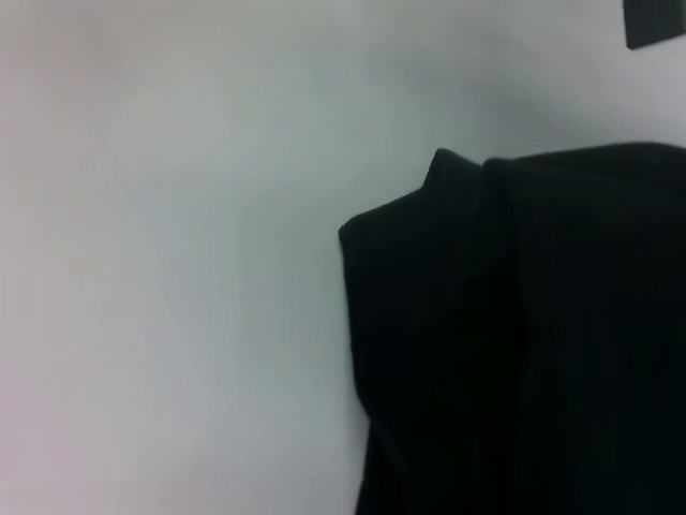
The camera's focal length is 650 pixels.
For this image, is the surface at (637, 69) less than 30 inches away from the camera? Yes or no?
Answer: yes
What's nearer the camera in this picture, the surface at (303, 142) or the surface at (547, 107)? Reply in plain English.
Answer: From the camera's viewpoint, the closer of the surface at (303, 142) and the surface at (547, 107) is the surface at (303, 142).
What's the additional depth of the surface at (594, 101) compared with the surface at (330, 437)? Reply in plain English.
Answer: With the surface at (330, 437) set to zero depth, the surface at (594, 101) sits at 3.4 inches.
Work out how far the surface at (123, 418) is from the camera's viewpoint. Reply in plain English.
Answer: The scene depth at the surface at (123, 418) is 9.2 inches.
Distance of the surface at (291, 431) from camera < 20 inches? Yes or no?
Answer: yes
